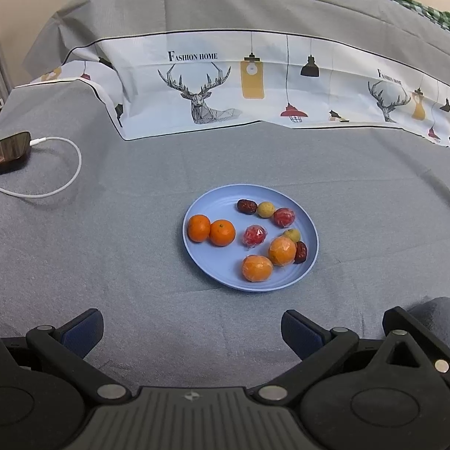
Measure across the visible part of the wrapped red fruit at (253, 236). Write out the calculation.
True size ≈ 3.4 cm
Opposite edges: (248, 247), (259, 225)
Apparent size = √((259 − 248)² + (247 − 225)²) = 25 px
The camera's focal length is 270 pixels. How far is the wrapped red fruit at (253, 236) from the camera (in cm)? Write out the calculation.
Depth = focal length × true size / apparent size = 270 × 3.4 / 25 = 36.7 cm
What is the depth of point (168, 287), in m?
0.35
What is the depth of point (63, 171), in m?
0.32
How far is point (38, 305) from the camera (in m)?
0.23
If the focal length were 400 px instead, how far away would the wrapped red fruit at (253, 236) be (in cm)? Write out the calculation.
Depth = focal length × true size / apparent size = 400 × 3.4 / 25 = 54.4 cm
